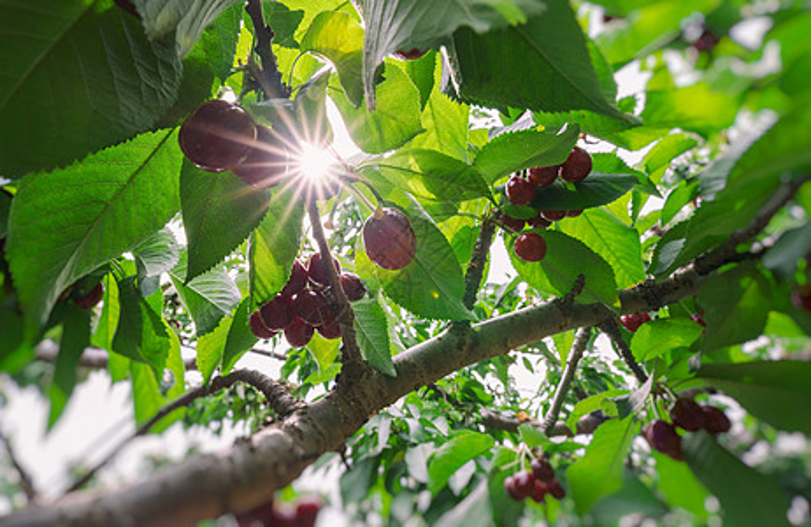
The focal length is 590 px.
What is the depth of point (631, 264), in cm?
36.6
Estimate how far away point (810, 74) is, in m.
0.129
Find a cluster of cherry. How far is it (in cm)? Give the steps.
Pixel: (529, 194)
Edges: (515, 252), (576, 146)
Span in pixels = √((576 - 515)² + (252 - 146)²) = 122 px
Physical span ≈ 6.8 cm
Distance from the camera = focal length · physical span / span in pixels = 590 · 6.8 / 122 = 32.9 cm
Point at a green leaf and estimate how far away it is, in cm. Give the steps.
Pixel: (88, 216)
Edges: (14, 276), (176, 144)
Span in pixels = √((176 - 14)² + (276 - 144)²) = 209 px
Physical span ≈ 8.5 cm
Distance from the camera = focal length · physical span / span in pixels = 590 · 8.5 / 209 = 24.0 cm
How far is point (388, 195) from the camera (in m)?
0.300
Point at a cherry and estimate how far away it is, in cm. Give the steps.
Pixel: (218, 136)
Edges: (183, 150), (251, 122)
Span in pixels = √((251 - 183)² + (150 - 122)²) = 74 px
Physical span ≈ 2.7 cm
Distance from the camera = focal length · physical span / span in pixels = 590 · 2.7 / 74 = 21.5 cm
